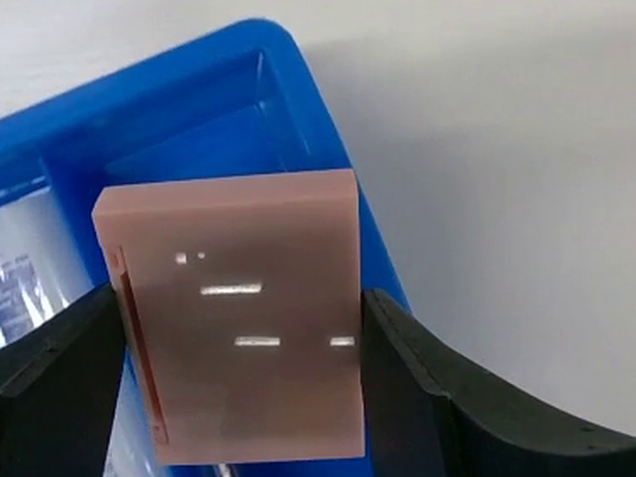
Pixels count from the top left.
Question: Report the depth value at the spot at column 555, row 61. Measure in m. Return JSON.
Answer: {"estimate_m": 0.297}

Question: Determine whether the pink square at column 239, row 271 is located at a distance greater than 0.07 meters from the camera. Return JSON.
Answer: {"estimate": true}

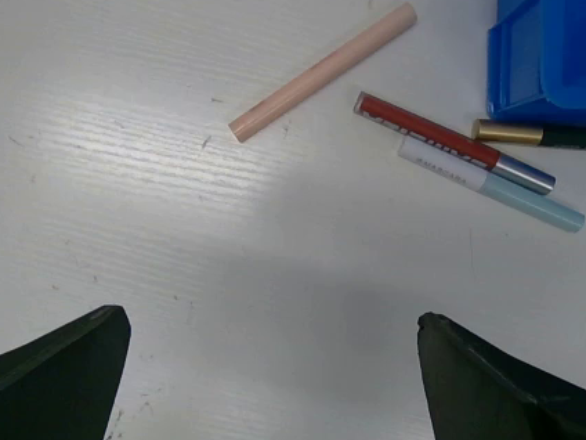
Question: Report the depth value at the pink pencil at column 322, row 71. Measure in m. Return JSON.
Answer: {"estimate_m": 0.335}

Question: Determine whether the dark pencil at column 582, row 137 is located at a distance greater than 0.78 meters from the camera. Return JSON.
Answer: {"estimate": false}

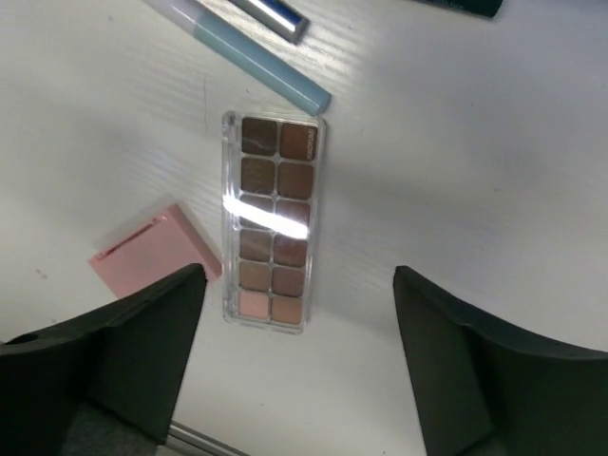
Question: Report the depth value at the long brown palette at column 272, row 219. Measure in m. Return JSON.
Answer: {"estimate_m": 0.211}

Question: Determine whether the spot at column 195, row 342 is located at a distance greater than 0.62 meters from the camera. Return JSON.
Answer: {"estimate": false}

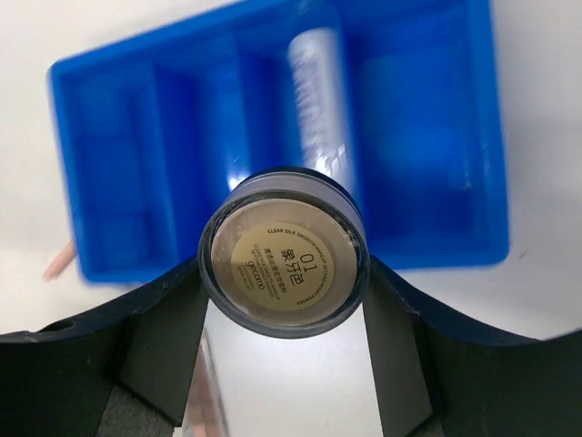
Question: Report the depth value at the blue tray at column 436, row 165. Measure in m. Return JSON.
Answer: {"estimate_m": 0.291}

Question: Determine whether the spot at column 131, row 401 is located at a distance greater than 0.1 meters from the camera. Return JSON.
Answer: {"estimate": false}

